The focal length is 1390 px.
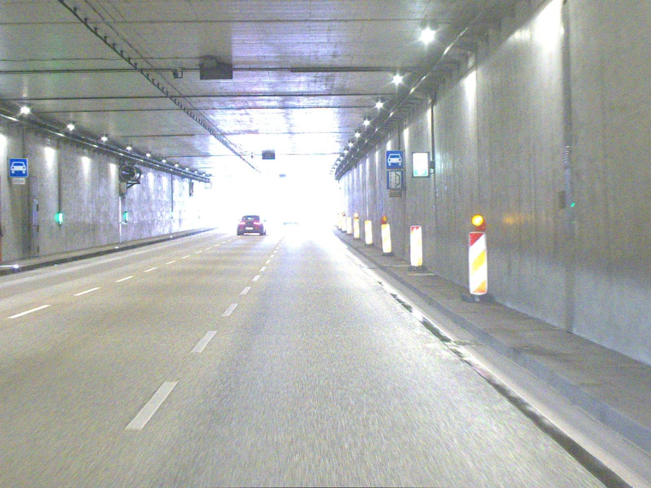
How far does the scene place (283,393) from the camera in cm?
1230

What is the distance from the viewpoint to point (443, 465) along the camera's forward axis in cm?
876

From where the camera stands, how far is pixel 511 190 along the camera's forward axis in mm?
22768

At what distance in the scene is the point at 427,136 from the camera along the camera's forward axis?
39.3m

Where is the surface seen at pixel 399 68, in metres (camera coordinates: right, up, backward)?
(1.82, 4.32, -34.48)

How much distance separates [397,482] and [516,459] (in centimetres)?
107

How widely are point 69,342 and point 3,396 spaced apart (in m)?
5.05

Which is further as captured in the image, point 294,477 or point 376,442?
point 376,442

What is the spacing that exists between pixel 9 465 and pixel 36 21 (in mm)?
17784

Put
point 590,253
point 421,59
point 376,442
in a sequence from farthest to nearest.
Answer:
point 421,59, point 590,253, point 376,442

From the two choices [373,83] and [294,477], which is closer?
[294,477]

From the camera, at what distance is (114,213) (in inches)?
2521

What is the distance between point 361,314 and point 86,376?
8.90 meters

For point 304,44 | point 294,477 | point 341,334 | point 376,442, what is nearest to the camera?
point 294,477

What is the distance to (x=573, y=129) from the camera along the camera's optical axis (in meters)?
17.1

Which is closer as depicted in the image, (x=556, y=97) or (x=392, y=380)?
(x=392, y=380)

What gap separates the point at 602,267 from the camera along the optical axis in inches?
617

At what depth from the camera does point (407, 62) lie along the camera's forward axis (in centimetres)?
3353

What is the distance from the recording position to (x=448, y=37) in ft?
93.3

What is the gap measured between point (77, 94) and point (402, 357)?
27552mm

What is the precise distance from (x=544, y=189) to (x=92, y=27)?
10.5m

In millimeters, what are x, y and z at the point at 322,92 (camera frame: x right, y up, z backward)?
(-83, 4509, -41802)

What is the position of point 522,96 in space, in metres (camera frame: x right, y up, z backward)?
(3.03, 2.25, -21.51)
